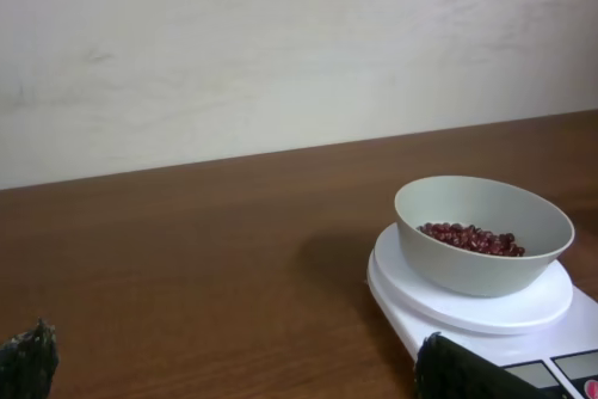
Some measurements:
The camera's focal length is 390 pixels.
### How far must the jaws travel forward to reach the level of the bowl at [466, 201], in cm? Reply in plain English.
Along the tool axis, the bowl at [466, 201] sits beyond the tool tip by 24.4 cm.

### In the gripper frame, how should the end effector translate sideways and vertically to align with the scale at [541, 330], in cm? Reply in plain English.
In the tool frame, pointing the fingers straight at the scale at [541, 330] calls for a shift of 21.0 cm to the right and 11.8 cm down.

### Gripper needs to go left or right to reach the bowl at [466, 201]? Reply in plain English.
To center on the bowl at [466, 201], the arm must translate right.

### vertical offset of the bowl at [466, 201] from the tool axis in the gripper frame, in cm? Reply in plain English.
In the gripper frame, the vertical correction needed to align with the bowl at [466, 201] is 6.8 cm down.

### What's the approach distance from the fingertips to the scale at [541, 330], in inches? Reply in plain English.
The approach-axis offset between the TCP and the scale at [541, 330] is 5.4 in.

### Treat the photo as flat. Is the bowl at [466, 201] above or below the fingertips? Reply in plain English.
In the photo, the bowl at [466, 201] is above the fingertips.

